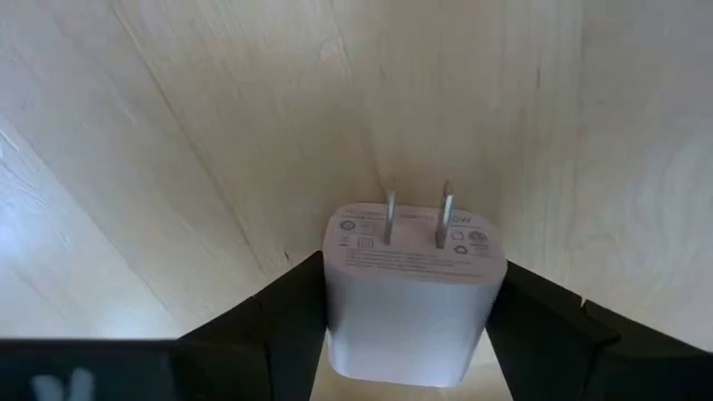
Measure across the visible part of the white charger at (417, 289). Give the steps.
Physical size ≈ 3.9 cm
Endpoints: (327, 286), (497, 293)
Apparent size = √((497 - 327)² + (293 - 286)²) = 170 px
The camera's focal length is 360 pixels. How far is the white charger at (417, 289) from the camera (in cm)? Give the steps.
Distance = focal length × physical size / apparent size = 360 × 3.9 / 170 = 8.3 cm
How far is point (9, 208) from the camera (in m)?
0.111
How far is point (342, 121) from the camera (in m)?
0.087
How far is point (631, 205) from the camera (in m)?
0.092
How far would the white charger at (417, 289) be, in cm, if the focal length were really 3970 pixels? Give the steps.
Distance = focal length × physical size / apparent size = 3970 × 3.9 / 170 = 91.1 cm
